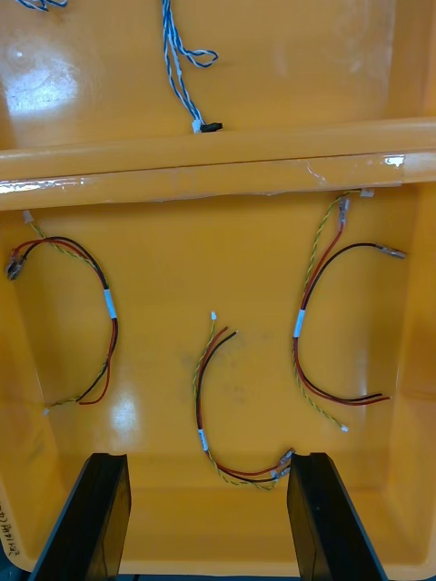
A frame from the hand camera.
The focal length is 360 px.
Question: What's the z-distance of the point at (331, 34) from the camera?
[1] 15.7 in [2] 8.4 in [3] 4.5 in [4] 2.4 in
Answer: [2]

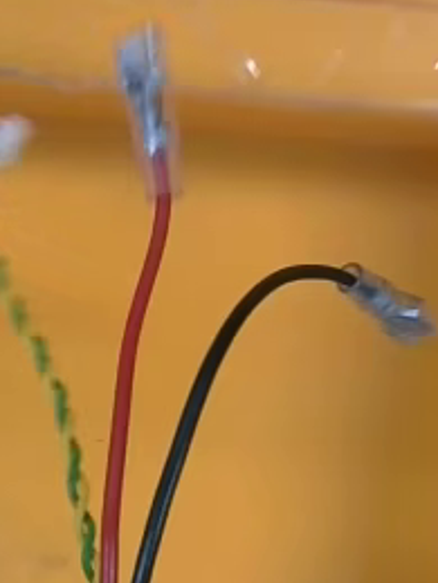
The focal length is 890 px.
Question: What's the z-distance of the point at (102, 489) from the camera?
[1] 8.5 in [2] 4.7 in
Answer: [1]

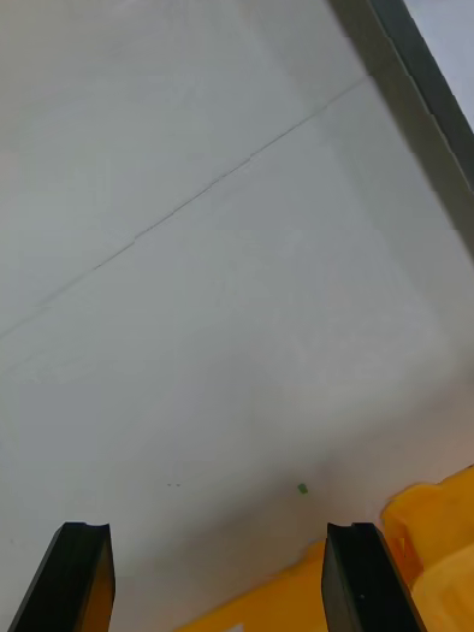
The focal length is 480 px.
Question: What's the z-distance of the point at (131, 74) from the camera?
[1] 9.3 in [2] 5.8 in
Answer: [1]

